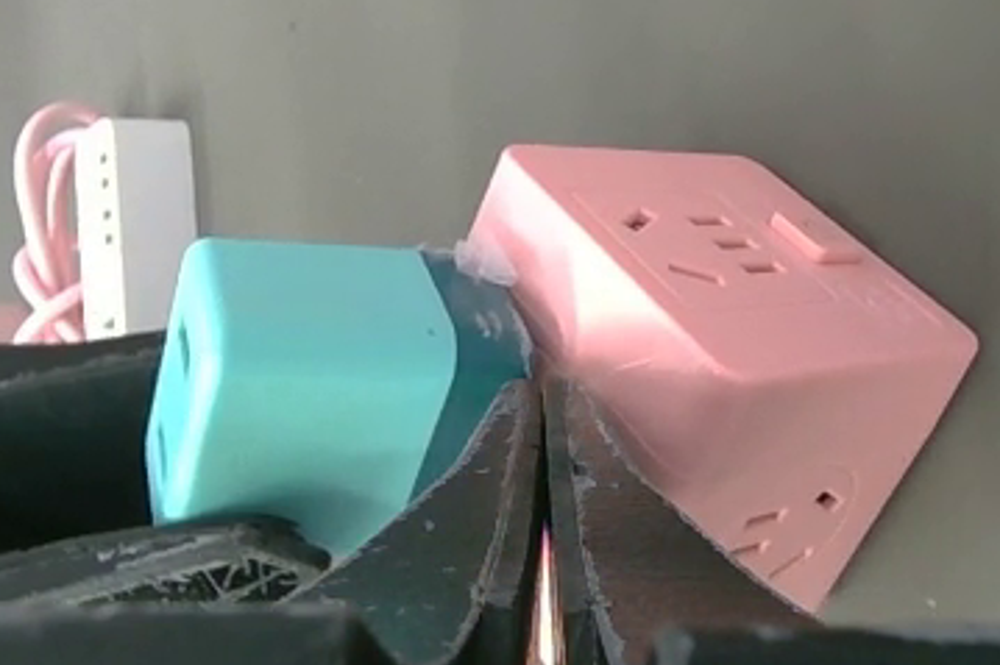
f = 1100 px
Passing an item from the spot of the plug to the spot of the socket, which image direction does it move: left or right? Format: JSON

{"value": "right"}

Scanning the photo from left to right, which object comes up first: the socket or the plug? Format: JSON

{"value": "the plug"}

